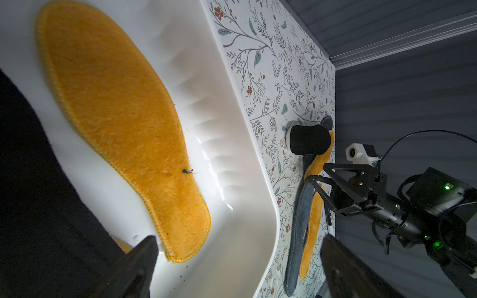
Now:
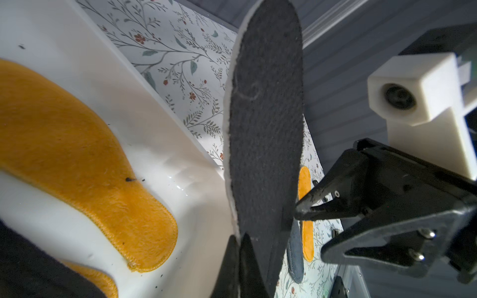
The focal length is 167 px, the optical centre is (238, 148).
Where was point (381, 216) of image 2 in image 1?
moved
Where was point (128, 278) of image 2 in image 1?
[162, 266]
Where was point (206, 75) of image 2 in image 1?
[265, 70]
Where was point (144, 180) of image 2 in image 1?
[192, 171]
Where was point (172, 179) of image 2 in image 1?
[216, 176]
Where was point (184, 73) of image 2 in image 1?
[248, 63]
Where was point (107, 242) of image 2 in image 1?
[151, 226]
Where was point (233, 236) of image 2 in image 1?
on the gripper
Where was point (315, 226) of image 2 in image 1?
[314, 245]
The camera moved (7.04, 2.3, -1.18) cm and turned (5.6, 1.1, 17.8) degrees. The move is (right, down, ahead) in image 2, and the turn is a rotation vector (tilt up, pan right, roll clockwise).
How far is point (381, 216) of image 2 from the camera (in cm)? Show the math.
Match in image 1: it moved, so can't triangulate
Estimated depth: about 10.3 cm
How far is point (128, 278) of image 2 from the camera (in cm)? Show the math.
Match in image 1: (162, 266)
Lens distortion: small, but non-square pixels can throw off triangulation
Estimated depth: about 17.0 cm
